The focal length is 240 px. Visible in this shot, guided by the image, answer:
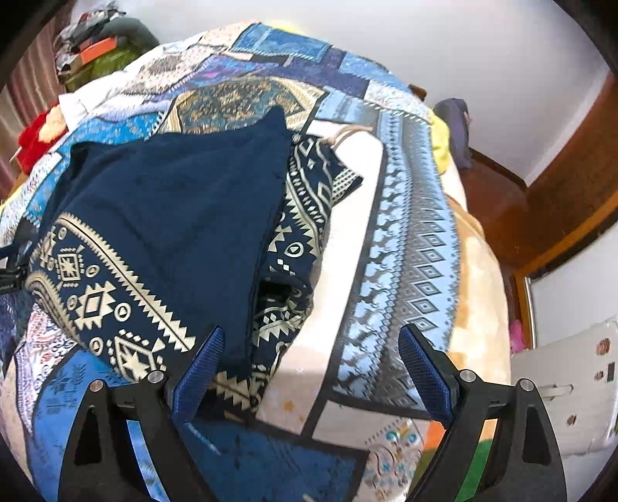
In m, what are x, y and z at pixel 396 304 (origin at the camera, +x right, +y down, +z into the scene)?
(0.062, 0.032, 0.165)

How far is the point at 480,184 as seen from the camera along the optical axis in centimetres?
124.3

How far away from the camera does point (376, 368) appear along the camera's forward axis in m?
0.142

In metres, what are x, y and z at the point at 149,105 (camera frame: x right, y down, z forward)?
(-0.301, -0.288, 0.291)

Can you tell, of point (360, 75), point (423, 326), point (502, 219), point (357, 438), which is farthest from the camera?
point (502, 219)

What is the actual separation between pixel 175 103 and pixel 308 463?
470mm

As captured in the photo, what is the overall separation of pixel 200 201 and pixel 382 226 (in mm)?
151

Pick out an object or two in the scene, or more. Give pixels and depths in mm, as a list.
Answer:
- folded navy garment (174, 216): 157 mm
- patchwork-covered bed (405, 239): 188 mm

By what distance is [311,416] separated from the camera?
4.64 inches

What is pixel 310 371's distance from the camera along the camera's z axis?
13.6 centimetres

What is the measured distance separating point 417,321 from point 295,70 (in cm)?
45.4

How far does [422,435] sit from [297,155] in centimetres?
24.8

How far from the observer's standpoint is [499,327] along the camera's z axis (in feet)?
0.585

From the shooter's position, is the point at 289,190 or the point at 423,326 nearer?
the point at 423,326

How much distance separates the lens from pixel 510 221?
1.149 metres

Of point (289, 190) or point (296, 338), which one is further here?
point (289, 190)

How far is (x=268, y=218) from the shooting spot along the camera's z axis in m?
0.162

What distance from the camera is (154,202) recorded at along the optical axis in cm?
15.9
